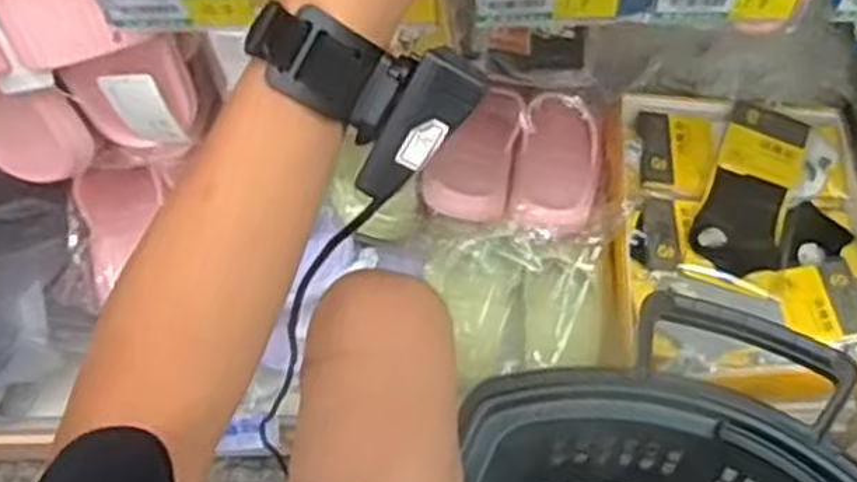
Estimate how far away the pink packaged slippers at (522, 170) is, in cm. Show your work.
Endpoints: (419, 180), (604, 179)
True span ≈ 20.5 cm
Apparent span = √((604 - 419)² + (180 - 179)²) = 185 px
Focal length ≈ 930 px
Depth = focal length · true span / apparent span = 930 · 20.5 / 185 = 103.1 cm
